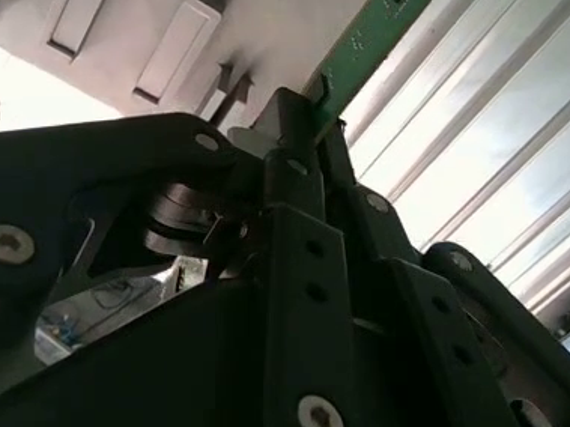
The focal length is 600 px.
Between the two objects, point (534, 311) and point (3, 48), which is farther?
point (534, 311)

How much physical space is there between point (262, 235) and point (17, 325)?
41 millimetres

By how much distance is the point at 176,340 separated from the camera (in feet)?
0.25

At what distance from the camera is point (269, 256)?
0.09 meters

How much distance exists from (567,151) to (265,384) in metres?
0.28

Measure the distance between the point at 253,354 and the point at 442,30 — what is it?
0.752ft

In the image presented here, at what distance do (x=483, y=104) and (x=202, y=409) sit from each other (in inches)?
10.08

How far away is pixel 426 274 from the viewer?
106 millimetres

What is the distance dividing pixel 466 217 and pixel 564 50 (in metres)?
0.10

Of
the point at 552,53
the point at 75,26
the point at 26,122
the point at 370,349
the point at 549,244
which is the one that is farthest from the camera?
the point at 549,244

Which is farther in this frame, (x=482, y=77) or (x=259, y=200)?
(x=482, y=77)

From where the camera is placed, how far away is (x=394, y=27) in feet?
0.47

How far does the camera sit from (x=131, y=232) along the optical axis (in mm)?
110

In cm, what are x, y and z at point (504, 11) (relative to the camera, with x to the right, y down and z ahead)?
(9.8, -9.1, 26.4)

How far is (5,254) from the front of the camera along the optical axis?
0.237 feet

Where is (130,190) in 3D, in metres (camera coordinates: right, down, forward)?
(-0.027, -0.004, 0.102)

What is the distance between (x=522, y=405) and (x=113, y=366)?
71 mm

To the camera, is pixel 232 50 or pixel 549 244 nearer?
pixel 232 50

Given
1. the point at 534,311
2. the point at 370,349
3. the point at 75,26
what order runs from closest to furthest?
1. the point at 370,349
2. the point at 75,26
3. the point at 534,311

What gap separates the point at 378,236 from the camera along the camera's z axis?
0.399ft

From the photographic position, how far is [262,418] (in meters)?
0.07

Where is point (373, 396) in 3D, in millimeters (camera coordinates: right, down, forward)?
(12, 25, 85)

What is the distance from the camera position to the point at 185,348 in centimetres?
7.7
